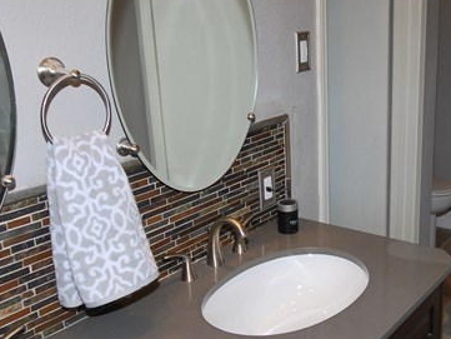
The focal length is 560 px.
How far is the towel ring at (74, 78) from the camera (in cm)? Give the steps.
Endpoints: (40, 61), (137, 154)
Actual size ≈ 26.0 cm
Apparent size = sqrt((137 - 40)^2 + (154 - 61)^2) = 134 px
Depth = focal length * actual size / apparent size = 560 * 26.0 / 134 = 108.7 cm
